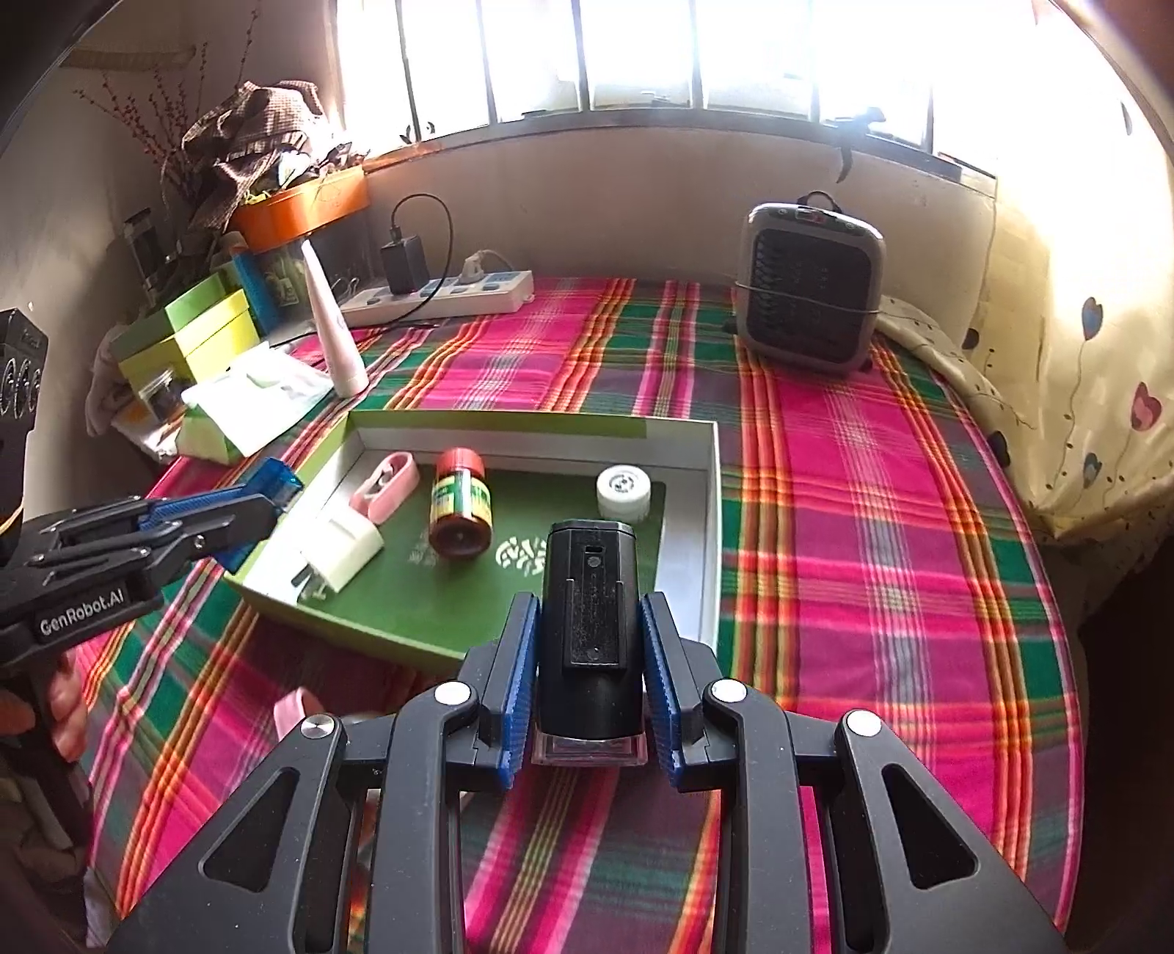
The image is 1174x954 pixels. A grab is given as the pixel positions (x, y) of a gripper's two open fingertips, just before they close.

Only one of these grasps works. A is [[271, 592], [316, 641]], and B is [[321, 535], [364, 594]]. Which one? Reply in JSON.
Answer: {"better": "B", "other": "misses"}

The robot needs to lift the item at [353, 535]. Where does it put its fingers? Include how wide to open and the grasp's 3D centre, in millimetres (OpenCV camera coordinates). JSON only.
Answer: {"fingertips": [[287, 579], [397, 536]], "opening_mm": 74, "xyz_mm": [-137, 37, 224]}

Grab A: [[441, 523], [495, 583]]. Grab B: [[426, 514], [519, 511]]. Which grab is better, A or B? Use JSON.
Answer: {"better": "B", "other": "finger_hits_object"}

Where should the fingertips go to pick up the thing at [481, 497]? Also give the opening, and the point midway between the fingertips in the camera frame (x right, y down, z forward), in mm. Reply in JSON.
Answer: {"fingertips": [[426, 519], [515, 509]], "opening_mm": 50, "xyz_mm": [-61, 12, 238]}

